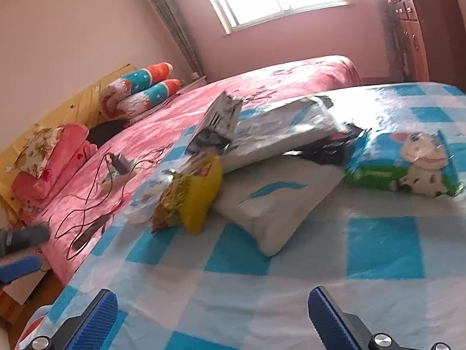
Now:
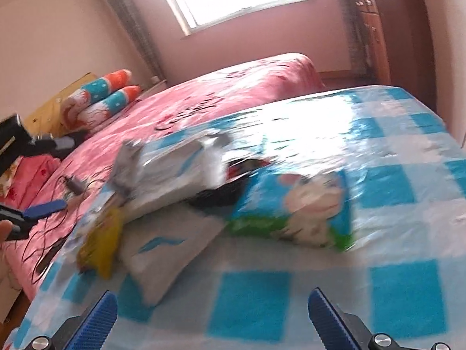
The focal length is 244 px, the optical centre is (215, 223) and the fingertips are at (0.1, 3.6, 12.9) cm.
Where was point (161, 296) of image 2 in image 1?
[285, 242]
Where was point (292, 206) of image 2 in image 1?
[411, 156]
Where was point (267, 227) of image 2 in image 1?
[387, 176]
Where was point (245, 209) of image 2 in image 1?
[364, 160]
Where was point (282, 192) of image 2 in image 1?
[397, 146]
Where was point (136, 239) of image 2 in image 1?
[241, 188]
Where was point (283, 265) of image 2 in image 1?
[403, 211]
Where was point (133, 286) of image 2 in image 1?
[243, 235]
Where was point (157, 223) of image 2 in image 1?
[266, 173]
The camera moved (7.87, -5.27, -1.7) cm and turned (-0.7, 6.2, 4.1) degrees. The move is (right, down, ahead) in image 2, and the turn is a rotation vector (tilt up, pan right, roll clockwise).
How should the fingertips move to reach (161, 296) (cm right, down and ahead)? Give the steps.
Same point in image 1: (285, 242)
Lens distortion: small
Without the rotation = (285, 242) rotated by (0.7, -6.2, -4.1) degrees = (258, 235)
Parallax in x = 258 - 161 = 97 px
Pixels from centre = 258 - 215 = 43 px
Depth = (focal length · move right - pixels from centre · move ahead) / parallax = (244 · 7.87 - 43 · (-1.7)) / 97 = (1920.28 - (-73.1)) / 97 = 1993.38 / 97 = 20.6 cm
Right of the camera ≈ -4.7 cm
Down from the camera ≈ 6.4 cm
From the fingertips = (right, down, depth) - fingertips = (-4.7, 6.4, 20.6) - (0.1, 3.6, 12.9) = (-4.8, 2.8, 7.7) cm
Between the fingers? no
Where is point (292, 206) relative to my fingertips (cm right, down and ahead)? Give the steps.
Same point in image 1: (411, 156)
Lens distortion: too large to triangulate
Depth ≈ 17.6 cm
Right of the camera ≈ 5.8 cm
Down from the camera ≈ -1.3 cm
From the fingertips = (right, down, depth) - fingertips = (5.8, -1.3, 17.6) - (0.1, 3.6, 12.9) = (5.7, -4.9, 4.7) cm
Between the fingers? no
